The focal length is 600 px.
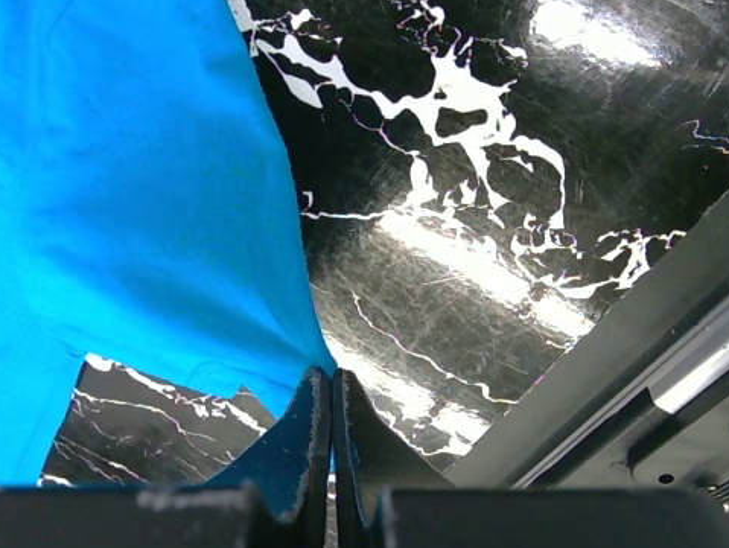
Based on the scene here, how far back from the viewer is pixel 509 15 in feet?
0.625

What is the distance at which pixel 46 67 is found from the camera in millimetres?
221

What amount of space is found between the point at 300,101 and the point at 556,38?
86 millimetres

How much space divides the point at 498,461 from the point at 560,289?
105mm

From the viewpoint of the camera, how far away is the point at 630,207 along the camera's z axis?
8.37 inches

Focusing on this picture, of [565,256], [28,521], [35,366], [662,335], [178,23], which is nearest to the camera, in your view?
[28,521]

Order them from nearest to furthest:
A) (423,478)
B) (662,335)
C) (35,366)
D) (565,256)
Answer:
(423,478) < (565,256) < (662,335) < (35,366)

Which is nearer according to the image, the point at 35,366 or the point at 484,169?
the point at 484,169

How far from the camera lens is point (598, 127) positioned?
202mm

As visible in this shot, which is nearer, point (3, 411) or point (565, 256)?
point (565, 256)

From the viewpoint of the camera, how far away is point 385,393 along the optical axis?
0.272 meters

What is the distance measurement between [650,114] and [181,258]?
0.168 meters

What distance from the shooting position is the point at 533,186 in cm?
21.5

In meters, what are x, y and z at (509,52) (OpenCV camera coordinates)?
(0.046, -0.070, 0.196)

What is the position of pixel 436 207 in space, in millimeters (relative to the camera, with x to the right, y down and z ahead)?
(26, -24, 225)

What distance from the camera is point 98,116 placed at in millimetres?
223

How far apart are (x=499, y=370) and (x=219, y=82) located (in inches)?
6.27

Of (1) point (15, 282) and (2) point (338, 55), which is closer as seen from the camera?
(2) point (338, 55)

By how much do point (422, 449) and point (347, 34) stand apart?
0.615ft

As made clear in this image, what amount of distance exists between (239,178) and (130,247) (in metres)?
0.051

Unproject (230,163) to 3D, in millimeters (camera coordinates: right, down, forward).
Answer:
(-48, -39, 213)

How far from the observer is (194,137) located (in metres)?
0.214

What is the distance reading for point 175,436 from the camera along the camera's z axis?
1.025 feet
